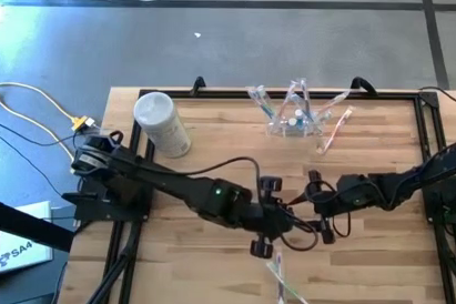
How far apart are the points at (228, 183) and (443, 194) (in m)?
0.588
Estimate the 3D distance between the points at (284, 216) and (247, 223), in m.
0.097
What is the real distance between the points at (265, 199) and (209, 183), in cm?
17.6
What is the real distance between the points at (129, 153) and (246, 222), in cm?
24.9
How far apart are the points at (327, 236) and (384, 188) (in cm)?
17.4
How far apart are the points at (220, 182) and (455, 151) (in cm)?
46.5
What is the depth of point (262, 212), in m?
0.636
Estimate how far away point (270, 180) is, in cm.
78.9
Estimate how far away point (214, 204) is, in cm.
64.6
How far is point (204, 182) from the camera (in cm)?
65.7
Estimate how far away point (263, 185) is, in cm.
79.8
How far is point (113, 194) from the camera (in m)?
0.882
